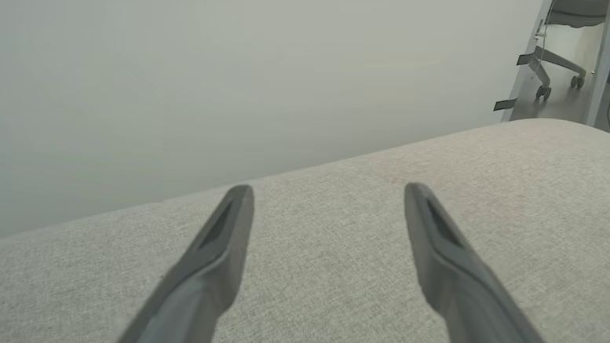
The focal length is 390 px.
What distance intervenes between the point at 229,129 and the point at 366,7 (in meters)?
0.25

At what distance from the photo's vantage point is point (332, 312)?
0.20 metres

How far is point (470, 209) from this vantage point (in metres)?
0.30

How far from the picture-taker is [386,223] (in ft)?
0.90

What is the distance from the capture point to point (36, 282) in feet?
0.71

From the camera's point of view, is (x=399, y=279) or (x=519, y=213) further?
(x=519, y=213)

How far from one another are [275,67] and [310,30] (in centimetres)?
6.6

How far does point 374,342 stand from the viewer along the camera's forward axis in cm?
18.8

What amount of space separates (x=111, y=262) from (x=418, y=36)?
52.8 centimetres

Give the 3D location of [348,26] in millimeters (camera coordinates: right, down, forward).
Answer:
(61, -201, 523)

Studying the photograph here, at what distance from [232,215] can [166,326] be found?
0.03 meters

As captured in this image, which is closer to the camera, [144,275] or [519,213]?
[144,275]

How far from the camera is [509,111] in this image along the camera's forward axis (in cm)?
79.2

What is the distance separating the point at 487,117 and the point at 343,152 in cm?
34.3

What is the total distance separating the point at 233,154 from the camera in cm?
54.1

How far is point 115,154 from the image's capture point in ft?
1.55

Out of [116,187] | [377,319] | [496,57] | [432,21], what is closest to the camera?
[377,319]

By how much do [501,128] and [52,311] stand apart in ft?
1.67

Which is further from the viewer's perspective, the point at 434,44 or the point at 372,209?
the point at 434,44

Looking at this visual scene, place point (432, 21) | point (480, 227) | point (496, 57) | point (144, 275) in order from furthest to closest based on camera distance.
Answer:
point (496, 57) → point (432, 21) → point (480, 227) → point (144, 275)

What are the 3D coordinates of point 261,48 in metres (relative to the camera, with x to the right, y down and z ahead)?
(-0.054, -0.156, 0.483)

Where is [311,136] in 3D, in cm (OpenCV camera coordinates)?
(1.0, -5.4, 58.7)

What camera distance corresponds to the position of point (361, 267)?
0.23m
